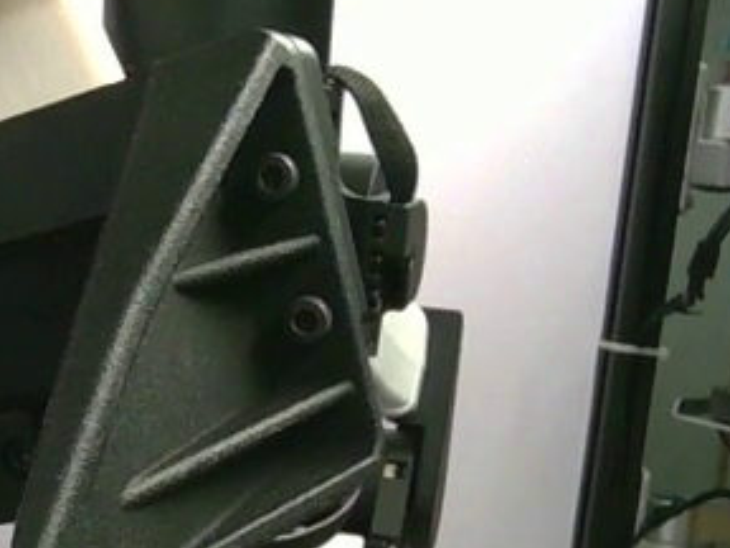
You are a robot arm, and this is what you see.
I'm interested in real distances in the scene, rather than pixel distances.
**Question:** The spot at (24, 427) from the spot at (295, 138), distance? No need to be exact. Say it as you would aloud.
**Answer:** seven centimetres

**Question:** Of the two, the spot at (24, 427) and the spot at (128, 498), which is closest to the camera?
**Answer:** the spot at (128, 498)

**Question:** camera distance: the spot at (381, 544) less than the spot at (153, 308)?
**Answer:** nope

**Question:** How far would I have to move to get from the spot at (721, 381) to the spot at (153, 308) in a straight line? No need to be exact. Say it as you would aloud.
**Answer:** two hundred sixty-eight centimetres

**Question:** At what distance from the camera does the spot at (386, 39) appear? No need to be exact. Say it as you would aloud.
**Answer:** seventy-eight centimetres

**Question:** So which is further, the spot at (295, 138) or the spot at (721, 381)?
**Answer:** the spot at (721, 381)

